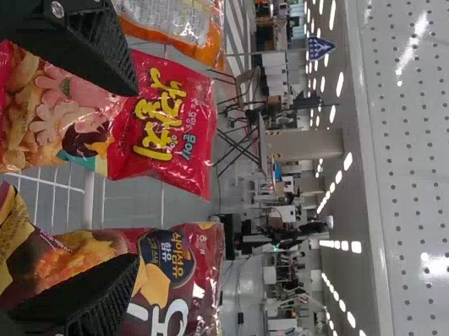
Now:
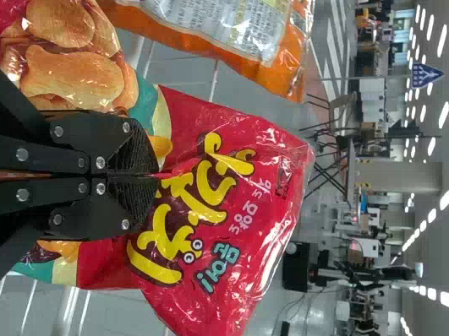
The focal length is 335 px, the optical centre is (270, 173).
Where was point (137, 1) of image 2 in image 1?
[120, 12]
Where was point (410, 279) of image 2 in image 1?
[323, 231]
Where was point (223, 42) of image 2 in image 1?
[174, 35]
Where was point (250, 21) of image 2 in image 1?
[189, 21]
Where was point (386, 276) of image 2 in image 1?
[303, 232]
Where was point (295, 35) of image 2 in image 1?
[215, 28]
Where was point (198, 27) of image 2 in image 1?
[158, 26]
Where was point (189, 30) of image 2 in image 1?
[153, 28]
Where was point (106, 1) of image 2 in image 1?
hidden
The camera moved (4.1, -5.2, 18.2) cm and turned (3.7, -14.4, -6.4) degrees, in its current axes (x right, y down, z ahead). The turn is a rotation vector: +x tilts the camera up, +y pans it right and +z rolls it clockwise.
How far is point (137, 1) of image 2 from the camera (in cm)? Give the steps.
In image 1: (120, 12)
Lens distortion: small
Without the rotation = (120, 12) rotated by (-3.7, 14.4, 6.4) degrees = (231, 38)
Parallax in x = 231 − 137 = 94 px
Pixels from centre = 231 − 270 = -39 px
Depth = (focal length × move right − pixels from centre × move ahead) / parallax = (335 × 4.1 − (-39) × 18.2) / 94 = (1373.5 − (-709.8)) / 94 = 2083.3 / 94 = 22.2 cm
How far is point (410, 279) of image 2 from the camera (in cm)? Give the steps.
In image 1: (323, 231)
Lens distortion: small
Without the rotation = (323, 231) rotated by (-3.7, 14.4, 6.4) degrees = (407, 270)
Parallax in y = 270 − 279 = -9 px, too small to triangulate
Depth ≈ 364.2 cm
